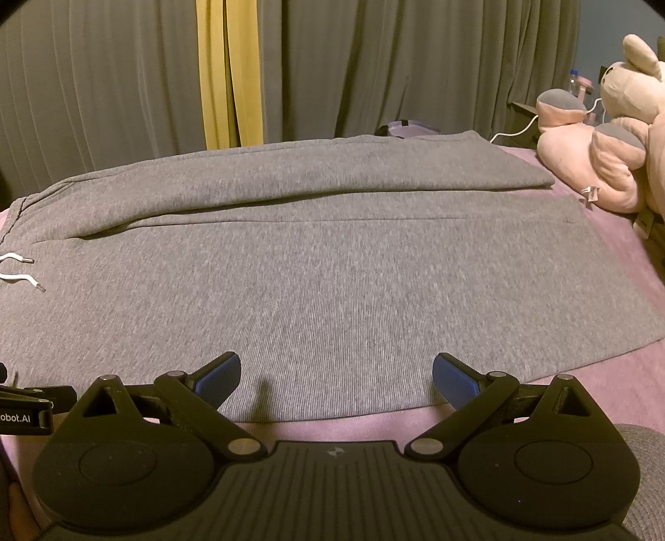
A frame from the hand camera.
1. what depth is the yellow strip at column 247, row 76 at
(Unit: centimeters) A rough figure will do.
94 centimeters.
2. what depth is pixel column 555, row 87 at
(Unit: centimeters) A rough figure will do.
93 centimeters.
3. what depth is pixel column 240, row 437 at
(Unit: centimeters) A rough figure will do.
6 centimeters.
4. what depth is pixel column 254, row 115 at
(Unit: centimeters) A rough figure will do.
104 centimeters.
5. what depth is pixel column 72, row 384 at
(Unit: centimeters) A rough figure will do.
18 centimeters.
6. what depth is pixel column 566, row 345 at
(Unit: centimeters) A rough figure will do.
20 centimeters.
